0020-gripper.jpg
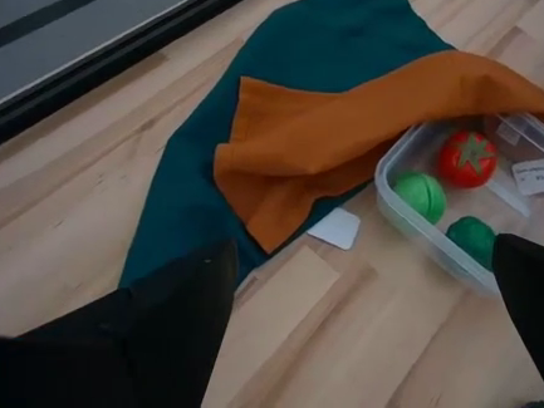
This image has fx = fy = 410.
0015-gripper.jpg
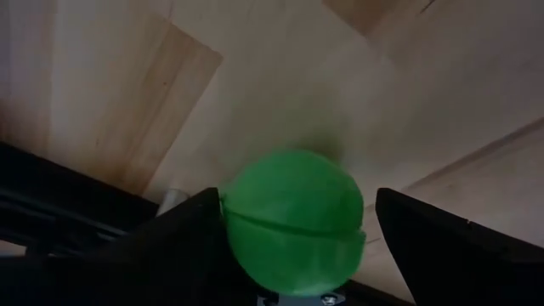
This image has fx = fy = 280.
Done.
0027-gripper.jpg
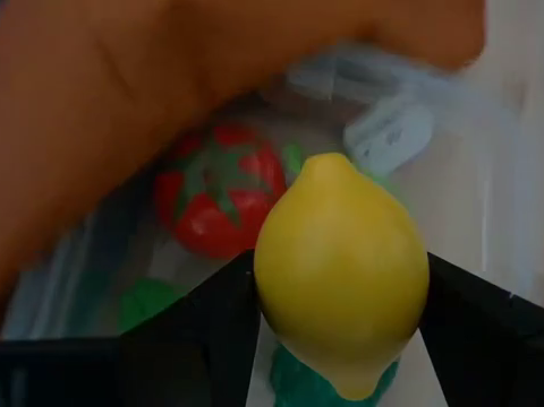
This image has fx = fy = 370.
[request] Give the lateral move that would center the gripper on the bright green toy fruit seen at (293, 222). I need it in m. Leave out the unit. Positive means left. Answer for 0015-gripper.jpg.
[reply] 0.005
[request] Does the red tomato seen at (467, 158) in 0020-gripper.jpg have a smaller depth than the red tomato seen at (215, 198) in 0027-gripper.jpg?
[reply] no
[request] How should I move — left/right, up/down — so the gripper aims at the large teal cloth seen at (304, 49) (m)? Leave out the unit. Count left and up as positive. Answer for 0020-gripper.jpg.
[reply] (0.040, 0.044)
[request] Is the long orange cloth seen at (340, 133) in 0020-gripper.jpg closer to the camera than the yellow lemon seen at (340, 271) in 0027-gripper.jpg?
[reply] no
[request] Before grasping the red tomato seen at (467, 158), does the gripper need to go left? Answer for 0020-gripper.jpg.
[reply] no
